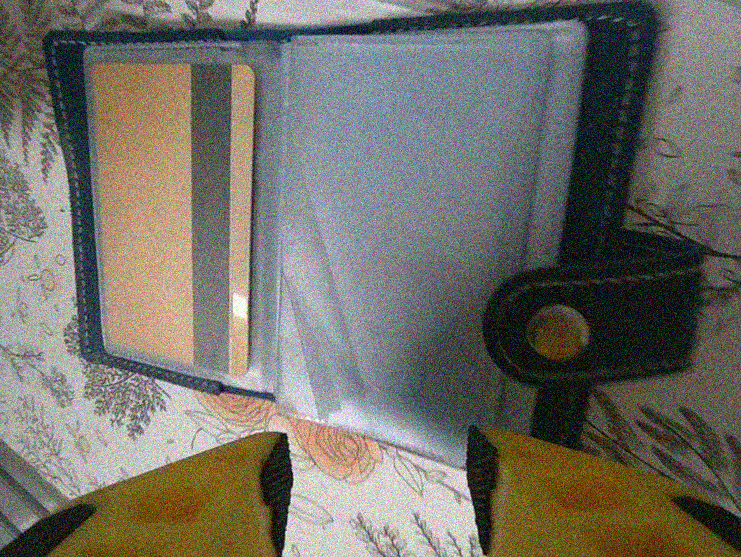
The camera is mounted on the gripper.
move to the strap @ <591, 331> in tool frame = 0.04 m right / 0.03 m up / 0.00 m back
